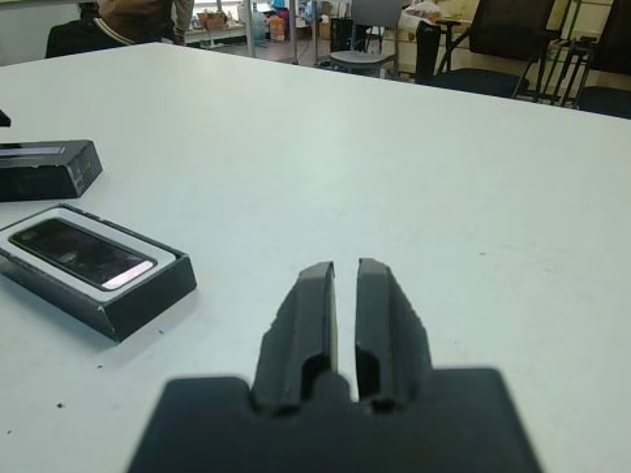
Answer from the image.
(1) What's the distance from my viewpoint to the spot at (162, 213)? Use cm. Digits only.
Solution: 29.4
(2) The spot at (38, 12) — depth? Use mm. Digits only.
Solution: 2555
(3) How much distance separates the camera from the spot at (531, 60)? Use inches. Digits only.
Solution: 99.3
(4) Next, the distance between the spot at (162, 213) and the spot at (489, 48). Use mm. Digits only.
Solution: 2957
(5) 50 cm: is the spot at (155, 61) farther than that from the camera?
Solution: Yes.
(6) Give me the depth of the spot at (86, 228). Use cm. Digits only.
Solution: 23.1
